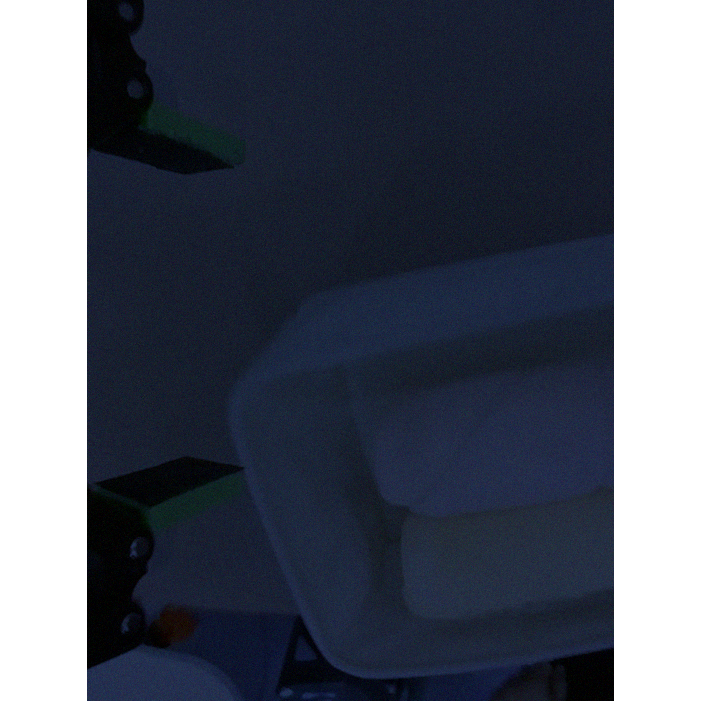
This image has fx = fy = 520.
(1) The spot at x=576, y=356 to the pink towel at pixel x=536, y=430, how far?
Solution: Roughly 0.082 m
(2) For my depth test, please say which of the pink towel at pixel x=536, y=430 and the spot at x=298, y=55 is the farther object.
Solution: The spot at x=298, y=55
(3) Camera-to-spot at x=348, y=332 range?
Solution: Roughly 0.248 m
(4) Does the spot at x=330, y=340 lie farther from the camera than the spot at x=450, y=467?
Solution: No
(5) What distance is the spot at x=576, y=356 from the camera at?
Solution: Roughly 0.324 m
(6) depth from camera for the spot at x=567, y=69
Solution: Roughly 0.279 m
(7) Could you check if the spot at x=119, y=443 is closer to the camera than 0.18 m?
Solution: No
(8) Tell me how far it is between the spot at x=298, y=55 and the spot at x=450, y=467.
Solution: Roughly 0.287 m
